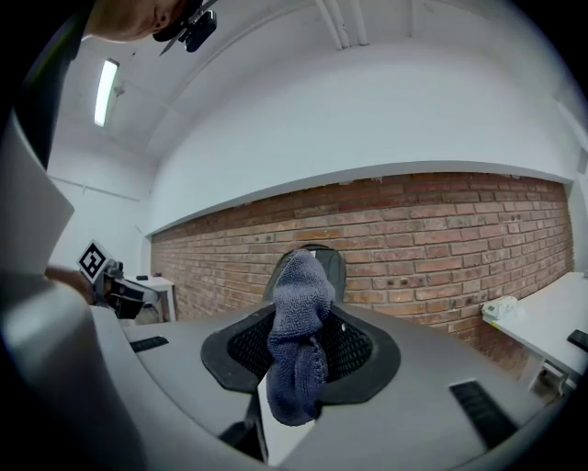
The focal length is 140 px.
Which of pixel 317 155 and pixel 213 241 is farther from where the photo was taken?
pixel 213 241

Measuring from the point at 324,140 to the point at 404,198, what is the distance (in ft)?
1.446

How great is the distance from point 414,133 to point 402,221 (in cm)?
37.7

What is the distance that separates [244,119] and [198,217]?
0.942m

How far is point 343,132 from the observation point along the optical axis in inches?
20.74

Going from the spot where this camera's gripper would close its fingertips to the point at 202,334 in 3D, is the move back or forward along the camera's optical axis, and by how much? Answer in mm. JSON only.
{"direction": "back", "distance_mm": 60}

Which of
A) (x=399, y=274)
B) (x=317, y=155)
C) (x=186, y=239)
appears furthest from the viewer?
(x=186, y=239)

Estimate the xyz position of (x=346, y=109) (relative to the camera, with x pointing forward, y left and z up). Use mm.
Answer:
(532, -229, 620)

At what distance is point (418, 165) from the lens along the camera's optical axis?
41.3cm

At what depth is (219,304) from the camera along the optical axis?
87.9 centimetres

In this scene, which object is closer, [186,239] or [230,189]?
[230,189]

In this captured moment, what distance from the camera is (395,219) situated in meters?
0.528

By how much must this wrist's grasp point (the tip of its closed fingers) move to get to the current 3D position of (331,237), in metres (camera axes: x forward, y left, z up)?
(0.527, -0.149, 0.036)

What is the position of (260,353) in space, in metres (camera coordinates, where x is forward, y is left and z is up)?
(0.073, 0.026, -0.079)

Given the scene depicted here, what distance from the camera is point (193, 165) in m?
1.094

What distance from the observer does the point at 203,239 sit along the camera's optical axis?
104.9 centimetres

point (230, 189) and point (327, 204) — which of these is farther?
point (230, 189)

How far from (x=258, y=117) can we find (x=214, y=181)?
55.1cm

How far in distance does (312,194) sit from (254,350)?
27.23 inches

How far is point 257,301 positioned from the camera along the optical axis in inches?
29.32

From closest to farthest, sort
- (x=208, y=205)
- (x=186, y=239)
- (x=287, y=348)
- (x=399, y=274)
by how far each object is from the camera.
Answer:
(x=287, y=348), (x=399, y=274), (x=208, y=205), (x=186, y=239)

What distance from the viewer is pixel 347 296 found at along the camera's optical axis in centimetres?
56.5

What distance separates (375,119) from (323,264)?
67.6 cm

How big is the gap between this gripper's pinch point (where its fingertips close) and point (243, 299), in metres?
0.844

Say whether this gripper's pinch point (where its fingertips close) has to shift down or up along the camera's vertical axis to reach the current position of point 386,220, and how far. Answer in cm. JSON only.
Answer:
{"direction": "up", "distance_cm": 11.3}

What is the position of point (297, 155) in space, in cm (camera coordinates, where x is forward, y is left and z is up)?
(60.4, 1.6, 36.8)

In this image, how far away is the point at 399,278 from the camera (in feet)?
1.610
